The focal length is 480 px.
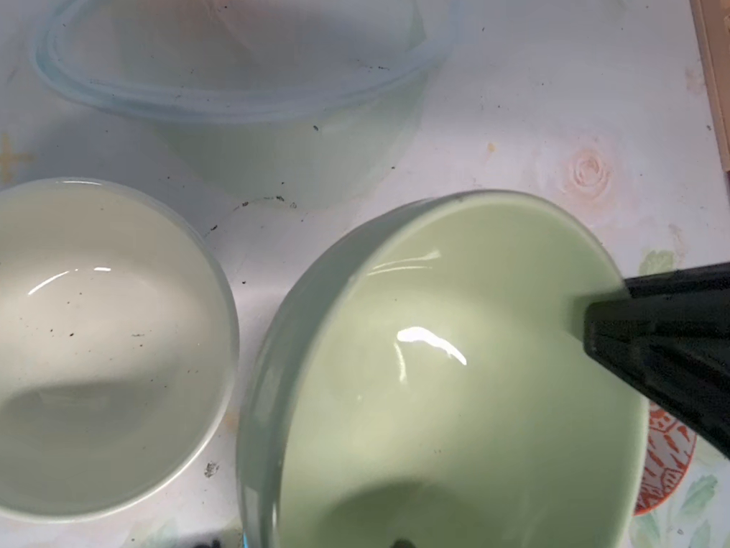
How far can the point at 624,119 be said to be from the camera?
1.344 feet

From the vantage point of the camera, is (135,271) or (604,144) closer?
(135,271)

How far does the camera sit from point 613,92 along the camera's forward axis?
0.407 m

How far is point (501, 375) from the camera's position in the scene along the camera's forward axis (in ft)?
0.560

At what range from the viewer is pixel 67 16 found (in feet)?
0.768

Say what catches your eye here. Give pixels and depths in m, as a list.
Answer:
- cream bowl [59, 348]: 0.205 m

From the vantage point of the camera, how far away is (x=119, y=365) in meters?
0.217

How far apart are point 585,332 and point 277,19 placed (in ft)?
0.783

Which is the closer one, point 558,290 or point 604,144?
point 558,290

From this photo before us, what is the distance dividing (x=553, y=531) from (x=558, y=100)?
12.10 inches

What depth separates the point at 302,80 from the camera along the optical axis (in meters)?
0.290

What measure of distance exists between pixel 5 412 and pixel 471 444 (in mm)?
186

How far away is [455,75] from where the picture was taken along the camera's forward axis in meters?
0.341

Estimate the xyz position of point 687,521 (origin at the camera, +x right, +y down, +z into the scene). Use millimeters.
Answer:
(242, 177, 405)

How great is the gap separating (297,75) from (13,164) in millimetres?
162

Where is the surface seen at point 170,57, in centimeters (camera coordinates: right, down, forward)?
(-10.9, -11.2, 25.6)

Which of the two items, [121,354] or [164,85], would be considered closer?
[121,354]

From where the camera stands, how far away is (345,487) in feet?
0.535
